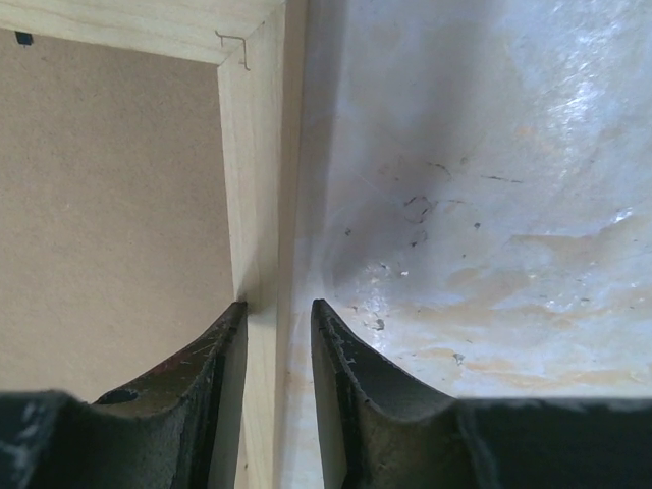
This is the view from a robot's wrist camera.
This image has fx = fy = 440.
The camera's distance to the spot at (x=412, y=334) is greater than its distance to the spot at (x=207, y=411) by 87 millimeters.
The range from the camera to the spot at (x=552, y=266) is 123 millimeters.
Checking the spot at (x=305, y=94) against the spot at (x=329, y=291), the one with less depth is the spot at (x=305, y=94).
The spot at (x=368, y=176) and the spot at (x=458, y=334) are 66 millimeters apart.
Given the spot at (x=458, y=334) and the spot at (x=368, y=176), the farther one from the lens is the spot at (x=458, y=334).
